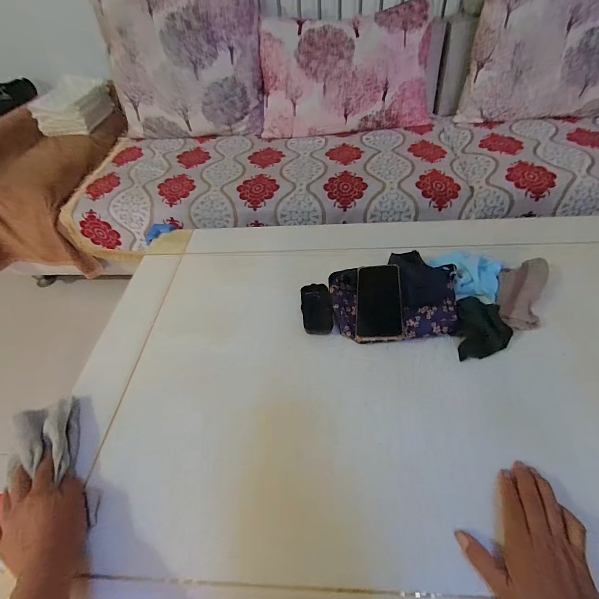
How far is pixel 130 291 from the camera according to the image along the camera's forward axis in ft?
2.221

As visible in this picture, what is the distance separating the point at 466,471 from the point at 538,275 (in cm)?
37.2

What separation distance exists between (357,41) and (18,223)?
1.337 m

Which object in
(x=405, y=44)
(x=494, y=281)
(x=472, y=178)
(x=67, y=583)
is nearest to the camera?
(x=67, y=583)

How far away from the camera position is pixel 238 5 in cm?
113.5

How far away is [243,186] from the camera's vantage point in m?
1.091

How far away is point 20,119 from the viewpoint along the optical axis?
1.240 meters

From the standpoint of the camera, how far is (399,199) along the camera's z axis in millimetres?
1013

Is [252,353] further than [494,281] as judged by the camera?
No

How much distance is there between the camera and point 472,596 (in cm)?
32.3

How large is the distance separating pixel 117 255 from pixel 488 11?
4.945 ft

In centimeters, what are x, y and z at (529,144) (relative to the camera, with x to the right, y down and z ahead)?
(78.2, -52.4, 113.7)

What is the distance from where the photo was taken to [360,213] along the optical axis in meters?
1.019

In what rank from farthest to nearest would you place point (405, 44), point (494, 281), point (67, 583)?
point (405, 44)
point (494, 281)
point (67, 583)

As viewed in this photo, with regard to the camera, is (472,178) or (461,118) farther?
(461,118)

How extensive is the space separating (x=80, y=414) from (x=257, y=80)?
1.288 meters

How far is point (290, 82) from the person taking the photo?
1.214 metres

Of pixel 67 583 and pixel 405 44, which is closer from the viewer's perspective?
pixel 67 583

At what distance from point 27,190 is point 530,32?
172.8 centimetres

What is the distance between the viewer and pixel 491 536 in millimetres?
350

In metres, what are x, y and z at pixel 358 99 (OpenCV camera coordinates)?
(0.214, -0.724, 1.218)

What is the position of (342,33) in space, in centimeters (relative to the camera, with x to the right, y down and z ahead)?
(14.7, -91.2, 116.3)

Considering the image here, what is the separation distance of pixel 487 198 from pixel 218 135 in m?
1.025
